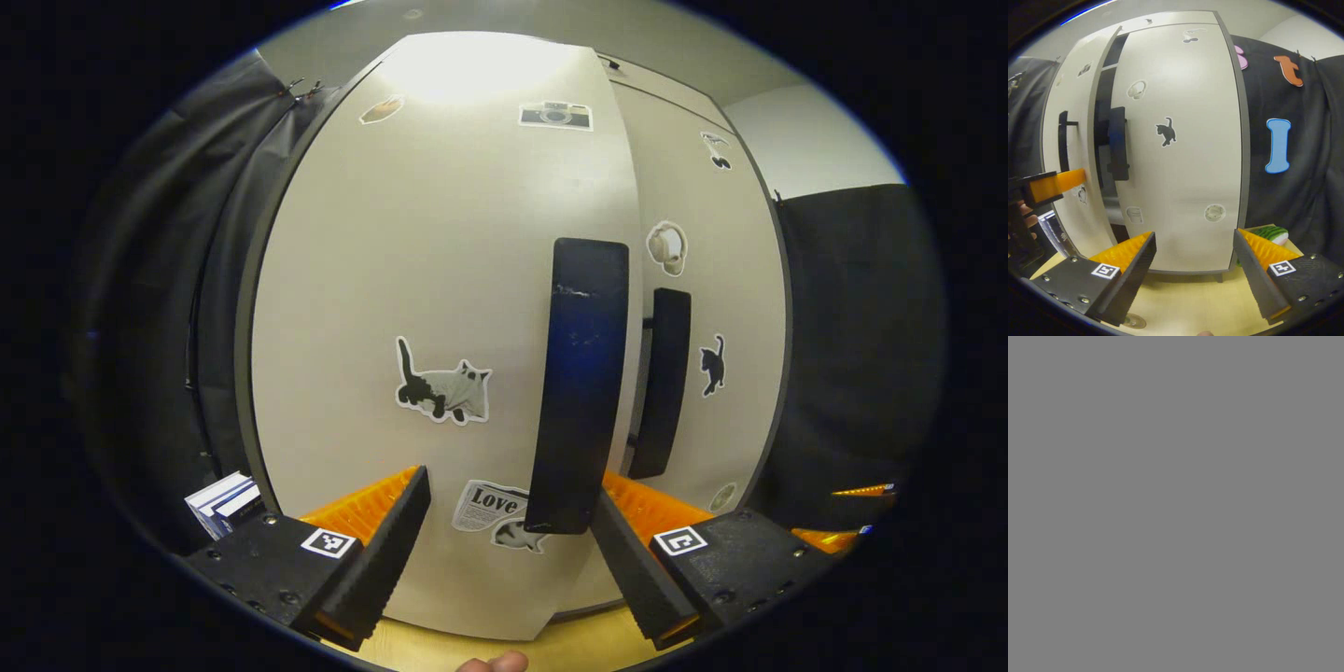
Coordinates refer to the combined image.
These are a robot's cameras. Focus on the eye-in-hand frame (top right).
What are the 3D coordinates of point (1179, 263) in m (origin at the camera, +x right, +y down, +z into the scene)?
(0.001, 0.275, 0.308)

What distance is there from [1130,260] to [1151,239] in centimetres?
4.4

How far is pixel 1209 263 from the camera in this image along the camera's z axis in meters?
0.30

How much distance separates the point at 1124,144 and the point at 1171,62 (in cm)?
20.6

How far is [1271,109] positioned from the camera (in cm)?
50.3

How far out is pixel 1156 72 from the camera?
0.769ft

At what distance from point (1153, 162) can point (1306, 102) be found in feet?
2.59

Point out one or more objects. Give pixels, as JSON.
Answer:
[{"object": "wooden table", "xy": [1192, 303]}]

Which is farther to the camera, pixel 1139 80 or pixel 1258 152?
pixel 1258 152

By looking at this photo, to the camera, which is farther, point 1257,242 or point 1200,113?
point 1200,113

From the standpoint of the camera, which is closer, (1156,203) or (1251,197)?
(1156,203)

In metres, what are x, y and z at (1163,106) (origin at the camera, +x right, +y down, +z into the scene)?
(-0.025, -0.125, 0.246)

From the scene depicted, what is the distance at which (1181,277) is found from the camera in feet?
1.23

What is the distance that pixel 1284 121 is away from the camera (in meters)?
0.50

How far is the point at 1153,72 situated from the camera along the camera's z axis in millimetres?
235

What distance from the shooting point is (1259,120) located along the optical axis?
0.52 meters

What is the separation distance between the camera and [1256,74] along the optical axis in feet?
1.57

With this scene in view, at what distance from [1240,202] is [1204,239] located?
0.393ft
